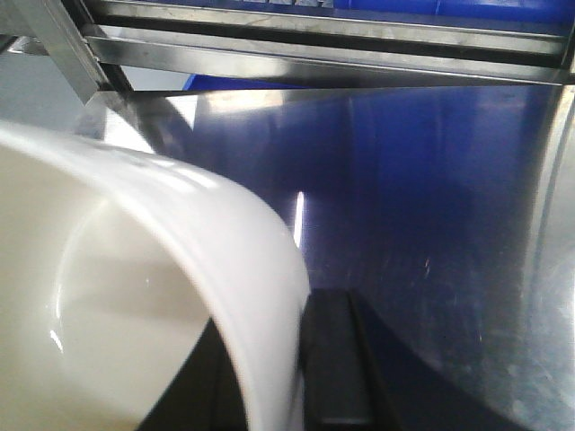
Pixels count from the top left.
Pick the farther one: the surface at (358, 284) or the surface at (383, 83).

surface at (383, 83)

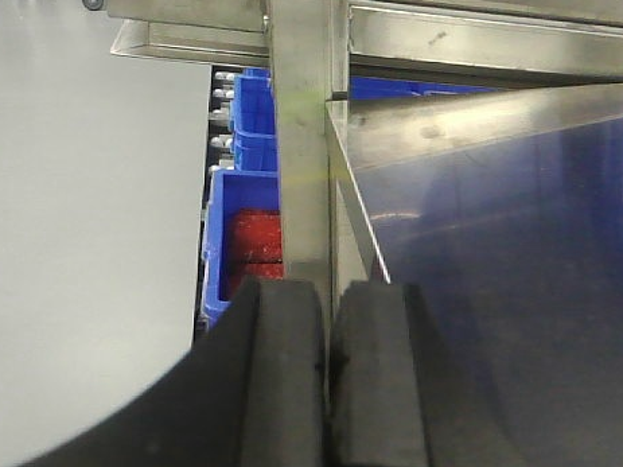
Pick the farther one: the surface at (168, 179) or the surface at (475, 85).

surface at (168, 179)

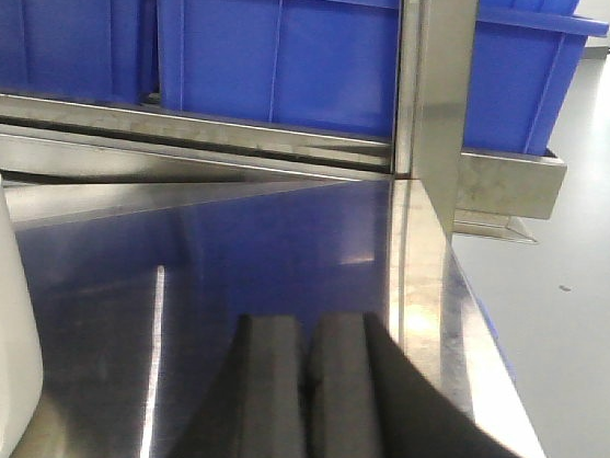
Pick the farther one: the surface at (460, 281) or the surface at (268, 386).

surface at (460, 281)

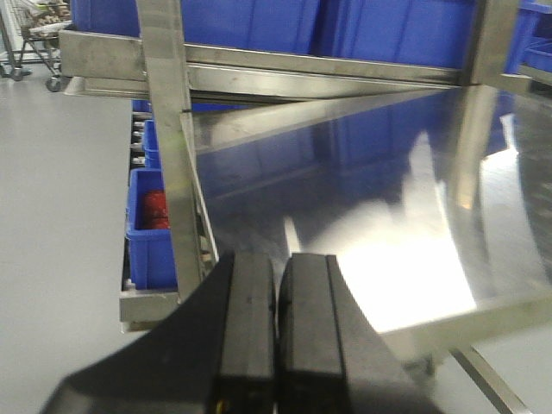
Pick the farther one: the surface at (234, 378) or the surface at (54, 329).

surface at (54, 329)

